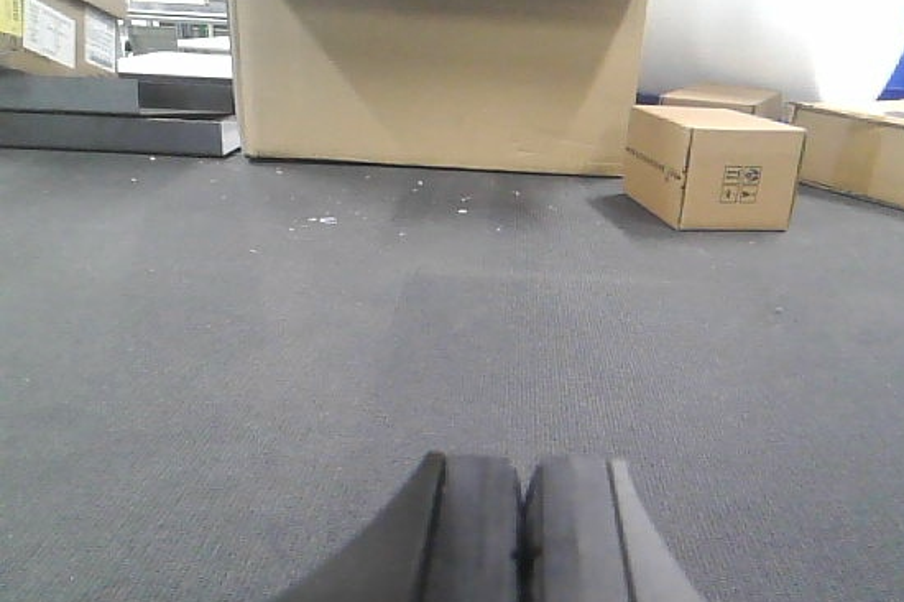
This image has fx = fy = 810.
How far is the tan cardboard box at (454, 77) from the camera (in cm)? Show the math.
Physical span ≈ 43.2 cm
Edges: (235, 77), (636, 77)
Span in the image = 636 − 235 = 401 px
Distance = focal length × physical span / span in the image = 810 × 43.2 / 401 = 87.3 cm
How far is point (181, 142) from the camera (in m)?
0.891
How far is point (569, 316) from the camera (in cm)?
54.1
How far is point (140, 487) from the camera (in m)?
0.337
